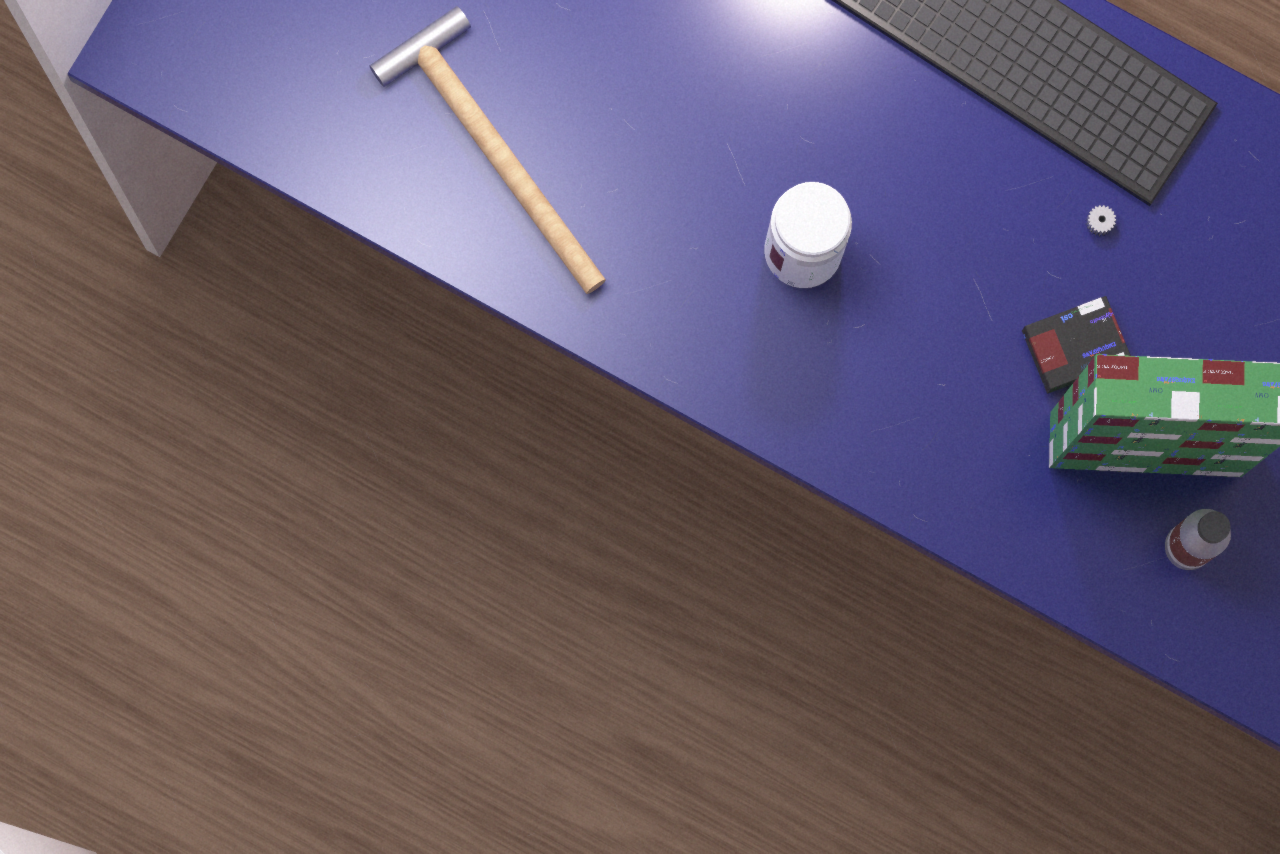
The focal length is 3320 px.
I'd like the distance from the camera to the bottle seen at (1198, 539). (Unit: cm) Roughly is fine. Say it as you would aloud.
three hundred twenty-five centimetres
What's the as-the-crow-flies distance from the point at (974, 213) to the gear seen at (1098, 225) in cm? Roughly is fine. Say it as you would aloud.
thirteen centimetres
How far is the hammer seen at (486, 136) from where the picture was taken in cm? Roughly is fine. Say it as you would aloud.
three hundred forty-one centimetres
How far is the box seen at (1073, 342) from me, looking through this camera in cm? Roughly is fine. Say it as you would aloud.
three hundred thirty-eight centimetres
